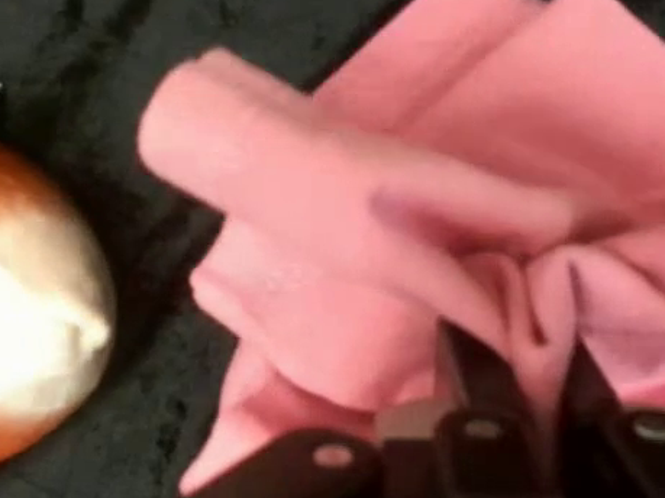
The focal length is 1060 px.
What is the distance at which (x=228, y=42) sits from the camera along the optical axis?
9.93 inches

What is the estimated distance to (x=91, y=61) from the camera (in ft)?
0.842

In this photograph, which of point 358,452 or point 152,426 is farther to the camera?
point 152,426

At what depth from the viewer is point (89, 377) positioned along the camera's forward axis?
0.798 ft

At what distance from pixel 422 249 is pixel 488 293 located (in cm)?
1.2

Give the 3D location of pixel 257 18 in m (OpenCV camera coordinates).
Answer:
(-0.018, -0.055, 0.250)

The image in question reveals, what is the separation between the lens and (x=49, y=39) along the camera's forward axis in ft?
0.838

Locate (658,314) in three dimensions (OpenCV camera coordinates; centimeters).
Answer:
(4.7, 1.0, 15.6)

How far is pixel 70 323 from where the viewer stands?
0.749 feet

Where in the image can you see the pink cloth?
[558,199]

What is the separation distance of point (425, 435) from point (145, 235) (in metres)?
0.148

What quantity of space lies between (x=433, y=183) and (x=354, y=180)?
1.2cm

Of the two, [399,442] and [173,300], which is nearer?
[399,442]

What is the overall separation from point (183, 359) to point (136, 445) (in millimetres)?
31

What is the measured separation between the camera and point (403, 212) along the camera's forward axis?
6.36 inches

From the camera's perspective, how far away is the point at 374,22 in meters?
0.246

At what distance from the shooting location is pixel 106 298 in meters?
0.239

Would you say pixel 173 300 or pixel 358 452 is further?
pixel 173 300
